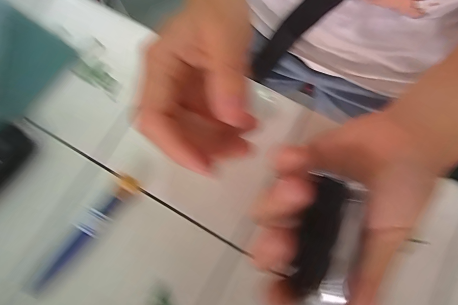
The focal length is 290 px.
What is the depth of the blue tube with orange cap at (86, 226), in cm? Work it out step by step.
Edge pixels: (133, 177), (33, 291)
Real size ≈ 9.6 cm
Apparent size = √((133 - 33)² + (291 - 177)²) = 152 px
Distance from the camera = focal length · real size / apparent size = 290 · 9.6 / 152 = 18.3 cm
